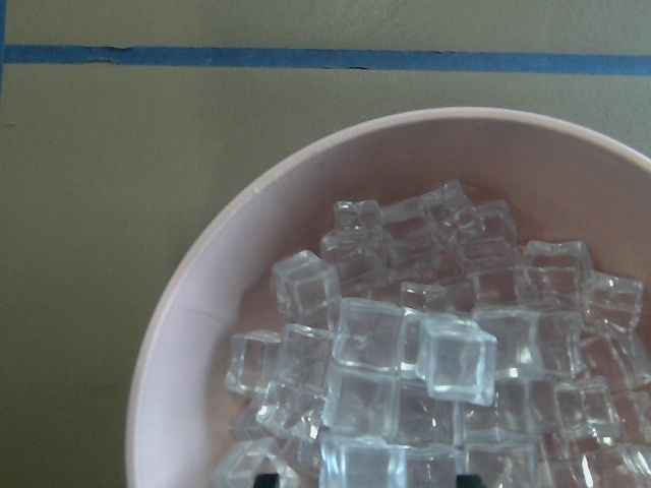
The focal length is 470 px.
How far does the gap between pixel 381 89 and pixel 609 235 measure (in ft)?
0.414

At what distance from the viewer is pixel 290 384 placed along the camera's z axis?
0.588ft

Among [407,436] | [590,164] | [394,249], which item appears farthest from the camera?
[394,249]

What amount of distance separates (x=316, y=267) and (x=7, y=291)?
16.7 centimetres

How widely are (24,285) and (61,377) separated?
2.01 inches

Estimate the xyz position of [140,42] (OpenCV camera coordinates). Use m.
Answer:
(-0.097, -0.104, 0.244)

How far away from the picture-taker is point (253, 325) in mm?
198

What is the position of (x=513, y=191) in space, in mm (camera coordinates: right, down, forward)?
(73, -20, 184)

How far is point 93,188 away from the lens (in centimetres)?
24.2

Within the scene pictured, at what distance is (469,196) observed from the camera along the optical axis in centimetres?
19.0

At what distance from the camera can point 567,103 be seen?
237 mm

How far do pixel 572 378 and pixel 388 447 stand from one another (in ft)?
0.265

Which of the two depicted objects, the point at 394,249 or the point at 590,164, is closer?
the point at 590,164

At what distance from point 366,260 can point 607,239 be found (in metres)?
0.091

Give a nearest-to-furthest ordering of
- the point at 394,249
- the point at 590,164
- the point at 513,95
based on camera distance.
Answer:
the point at 590,164 < the point at 394,249 < the point at 513,95

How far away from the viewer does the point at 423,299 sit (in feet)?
0.641

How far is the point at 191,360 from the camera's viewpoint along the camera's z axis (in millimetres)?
167

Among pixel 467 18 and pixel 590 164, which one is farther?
pixel 467 18

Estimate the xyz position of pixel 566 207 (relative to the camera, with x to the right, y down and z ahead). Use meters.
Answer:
(0.090, -0.013, 0.177)

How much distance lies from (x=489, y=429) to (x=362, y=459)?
0.054 meters

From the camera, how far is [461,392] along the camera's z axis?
161 millimetres

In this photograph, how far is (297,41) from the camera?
242 mm

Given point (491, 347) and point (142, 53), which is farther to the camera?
point (142, 53)
